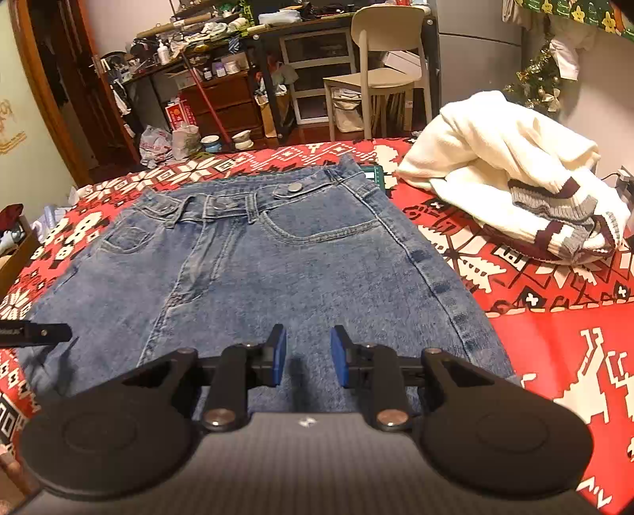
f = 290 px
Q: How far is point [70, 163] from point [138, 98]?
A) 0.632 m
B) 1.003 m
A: B)
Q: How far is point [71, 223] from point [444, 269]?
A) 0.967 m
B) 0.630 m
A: B)
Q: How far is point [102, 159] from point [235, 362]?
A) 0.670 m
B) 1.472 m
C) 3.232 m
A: C)
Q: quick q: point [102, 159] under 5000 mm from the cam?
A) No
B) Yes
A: B)
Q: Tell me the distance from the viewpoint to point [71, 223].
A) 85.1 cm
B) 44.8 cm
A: B)
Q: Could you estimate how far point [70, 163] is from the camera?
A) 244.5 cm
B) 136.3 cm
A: B)
